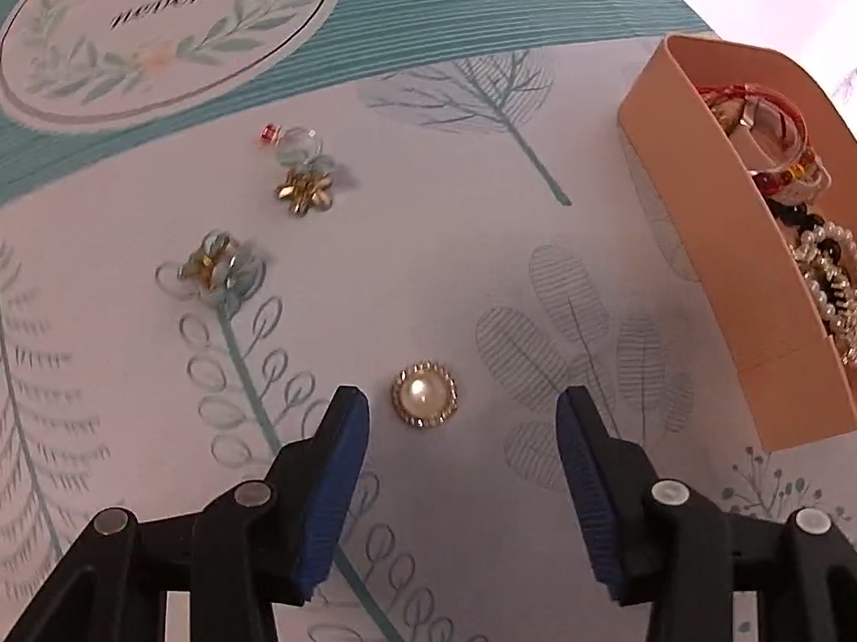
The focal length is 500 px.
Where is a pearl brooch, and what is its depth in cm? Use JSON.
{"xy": [425, 394], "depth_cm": 14.9}
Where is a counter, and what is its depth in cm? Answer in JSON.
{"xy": [71, 321], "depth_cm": 12.9}
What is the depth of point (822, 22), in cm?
32.8
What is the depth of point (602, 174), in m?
0.209
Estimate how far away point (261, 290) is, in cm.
15.2
